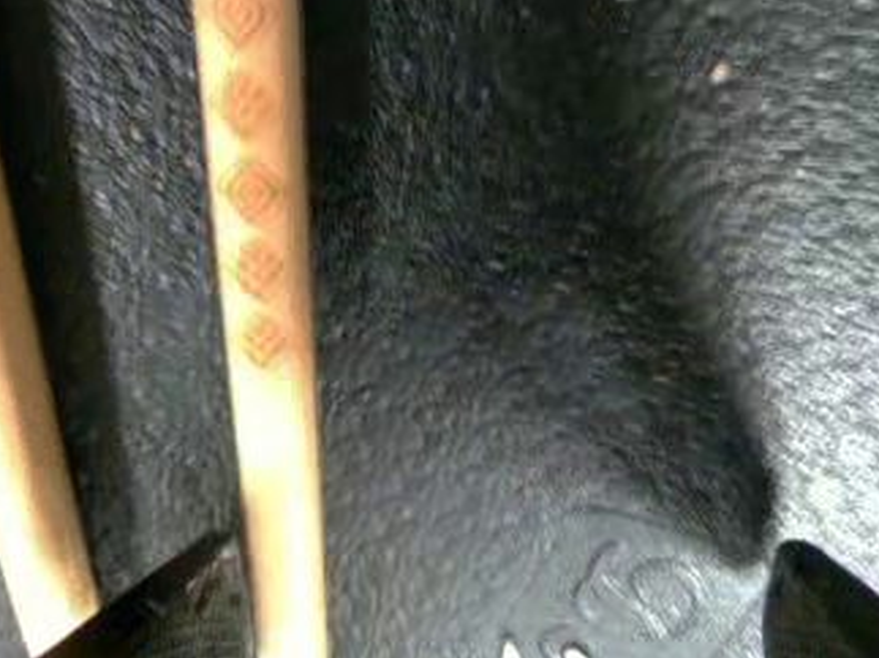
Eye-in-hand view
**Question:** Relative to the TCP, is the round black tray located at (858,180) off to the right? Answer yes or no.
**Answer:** Yes.

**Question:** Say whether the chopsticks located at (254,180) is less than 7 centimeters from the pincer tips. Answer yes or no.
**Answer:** Yes.

